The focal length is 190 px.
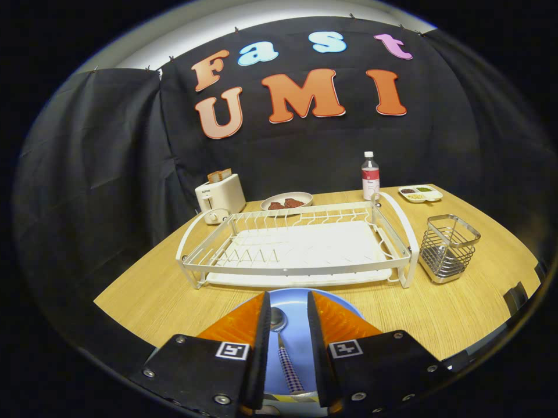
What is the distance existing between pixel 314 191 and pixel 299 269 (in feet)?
2.124

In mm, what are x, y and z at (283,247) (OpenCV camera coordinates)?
(9, 95, 408)

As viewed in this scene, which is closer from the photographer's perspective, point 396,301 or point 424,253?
point 396,301

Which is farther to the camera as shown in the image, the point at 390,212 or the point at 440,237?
the point at 390,212

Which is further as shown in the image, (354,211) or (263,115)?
(263,115)

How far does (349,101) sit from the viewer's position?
64.3 centimetres

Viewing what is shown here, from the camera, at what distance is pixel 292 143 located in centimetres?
79.6

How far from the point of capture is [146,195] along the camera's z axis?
820 mm

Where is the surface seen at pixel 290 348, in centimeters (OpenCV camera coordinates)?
(1.3, 19.6, 17.2)

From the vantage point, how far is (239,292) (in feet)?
0.998

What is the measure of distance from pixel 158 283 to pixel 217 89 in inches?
38.63

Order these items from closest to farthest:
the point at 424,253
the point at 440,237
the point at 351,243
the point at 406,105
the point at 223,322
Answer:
1. the point at 223,322
2. the point at 440,237
3. the point at 424,253
4. the point at 351,243
5. the point at 406,105

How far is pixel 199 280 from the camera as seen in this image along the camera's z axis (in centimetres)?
34.0

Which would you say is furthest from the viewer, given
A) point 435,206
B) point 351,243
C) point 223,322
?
point 435,206

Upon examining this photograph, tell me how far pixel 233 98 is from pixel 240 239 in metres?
0.767

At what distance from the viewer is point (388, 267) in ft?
0.728

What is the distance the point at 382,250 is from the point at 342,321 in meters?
0.278

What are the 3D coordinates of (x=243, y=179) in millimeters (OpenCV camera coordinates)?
(-179, -173, 933)

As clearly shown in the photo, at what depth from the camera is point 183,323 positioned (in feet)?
0.760

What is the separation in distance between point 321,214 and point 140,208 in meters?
0.869

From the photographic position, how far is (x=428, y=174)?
0.663 metres

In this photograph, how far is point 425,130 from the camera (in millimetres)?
585

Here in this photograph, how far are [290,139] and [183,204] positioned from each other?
2.332ft
